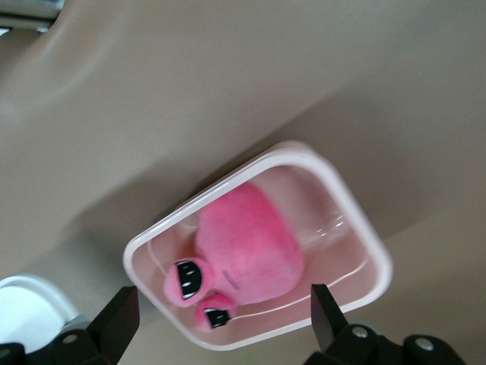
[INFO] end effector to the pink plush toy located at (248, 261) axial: 21.2 cm.
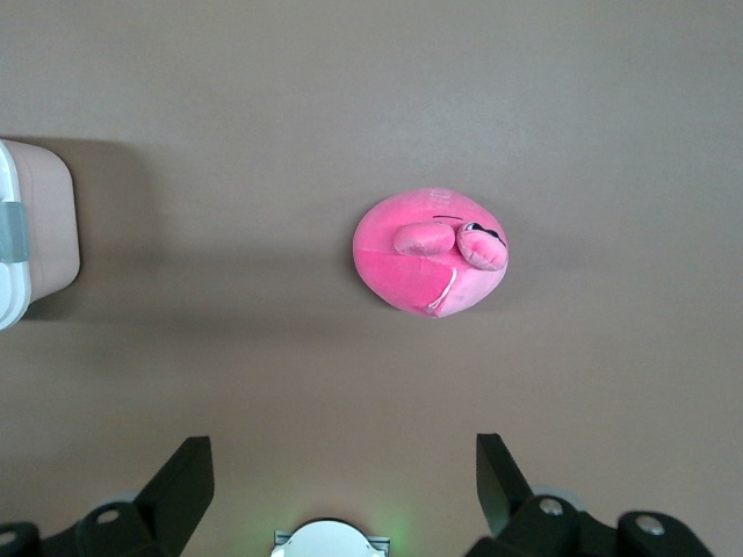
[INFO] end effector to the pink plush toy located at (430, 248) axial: 28.2 cm.
